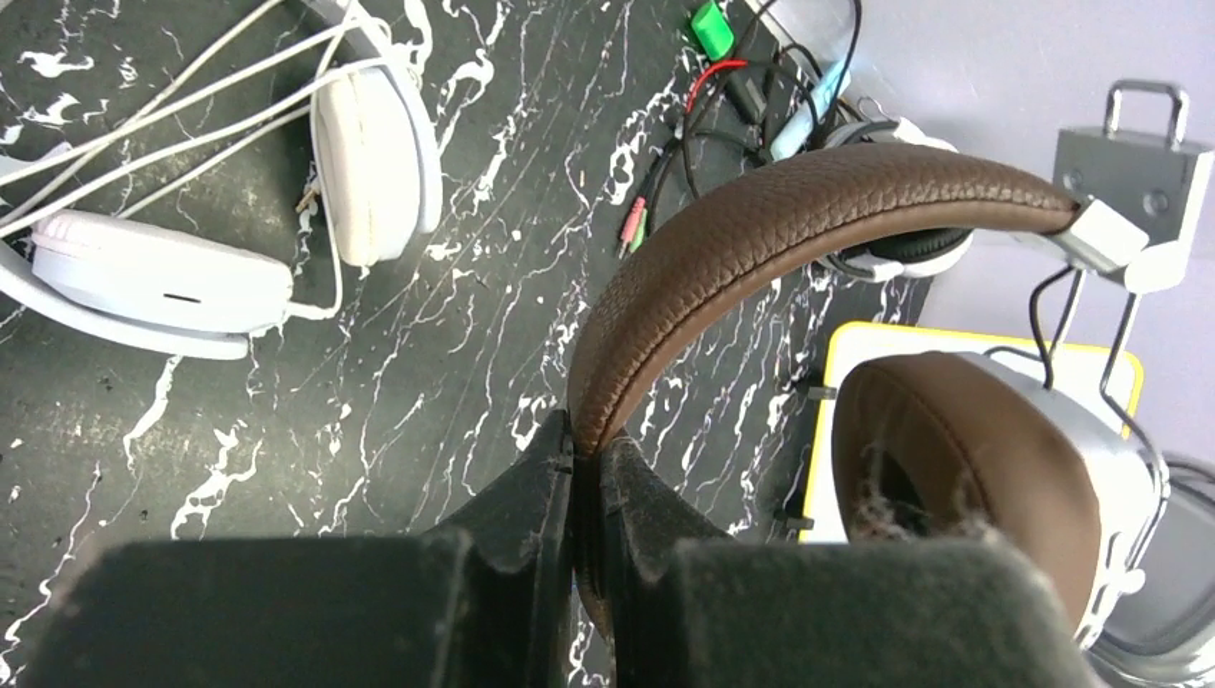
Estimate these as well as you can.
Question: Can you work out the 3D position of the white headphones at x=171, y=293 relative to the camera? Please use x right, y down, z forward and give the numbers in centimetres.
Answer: (-16.2, -2.2, 23.4)

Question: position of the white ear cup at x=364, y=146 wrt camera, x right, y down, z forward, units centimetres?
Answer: (-10.1, -8.8, 26.8)

